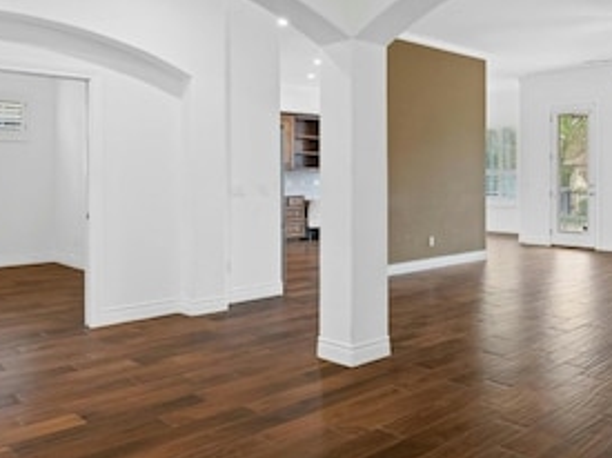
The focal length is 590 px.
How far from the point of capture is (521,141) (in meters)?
10.2

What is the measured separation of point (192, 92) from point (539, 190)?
6.85 m

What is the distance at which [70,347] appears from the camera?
4.81 meters

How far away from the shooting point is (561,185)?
32.2 ft

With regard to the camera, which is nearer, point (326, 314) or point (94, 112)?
point (326, 314)

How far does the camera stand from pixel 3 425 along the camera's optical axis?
3.38m

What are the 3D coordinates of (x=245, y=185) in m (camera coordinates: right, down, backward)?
(-0.56, -0.47, -6.22)

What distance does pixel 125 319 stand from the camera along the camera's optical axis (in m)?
5.56

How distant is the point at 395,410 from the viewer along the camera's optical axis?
3203 millimetres

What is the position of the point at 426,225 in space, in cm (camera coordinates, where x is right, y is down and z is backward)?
(170, -6, -797)

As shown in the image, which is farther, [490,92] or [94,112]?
[490,92]

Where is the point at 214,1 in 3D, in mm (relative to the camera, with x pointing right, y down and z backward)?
(-802, -2129, -5521)

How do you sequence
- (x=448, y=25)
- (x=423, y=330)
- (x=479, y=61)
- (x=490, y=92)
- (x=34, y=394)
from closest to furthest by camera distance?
(x=34, y=394)
(x=423, y=330)
(x=448, y=25)
(x=479, y=61)
(x=490, y=92)

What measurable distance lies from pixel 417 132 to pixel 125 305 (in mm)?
4244

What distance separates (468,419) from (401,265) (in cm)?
470

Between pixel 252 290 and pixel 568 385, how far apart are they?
3614 mm

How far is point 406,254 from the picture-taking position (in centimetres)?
775

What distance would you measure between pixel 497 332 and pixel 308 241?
7.34 meters

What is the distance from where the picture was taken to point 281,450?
2.86 m

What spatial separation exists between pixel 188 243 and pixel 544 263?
506 cm

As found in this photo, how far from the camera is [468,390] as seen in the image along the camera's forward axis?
134 inches

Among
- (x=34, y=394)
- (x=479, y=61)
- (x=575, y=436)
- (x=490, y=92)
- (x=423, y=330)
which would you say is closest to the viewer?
(x=575, y=436)

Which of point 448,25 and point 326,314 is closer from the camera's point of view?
point 326,314
